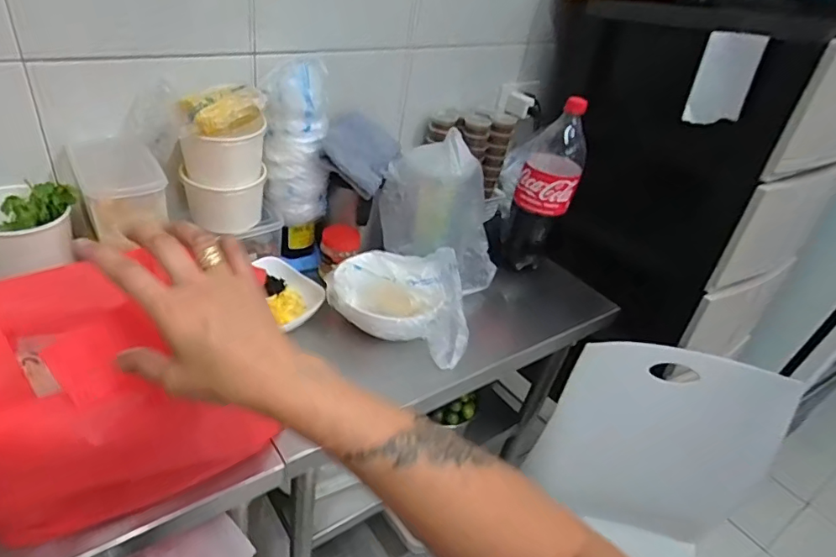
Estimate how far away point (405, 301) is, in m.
0.741
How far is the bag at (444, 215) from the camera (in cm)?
81.7
